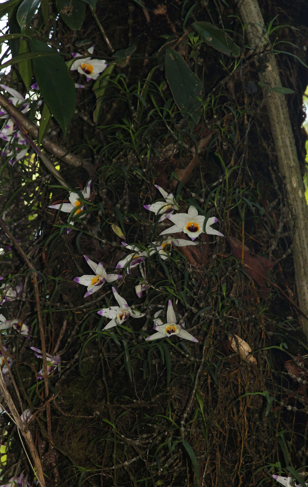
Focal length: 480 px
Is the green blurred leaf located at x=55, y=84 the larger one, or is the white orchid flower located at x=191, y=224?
The green blurred leaf.
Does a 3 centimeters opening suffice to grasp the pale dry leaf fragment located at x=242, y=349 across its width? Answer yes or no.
Yes.
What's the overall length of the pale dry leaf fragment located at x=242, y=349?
5 centimeters.
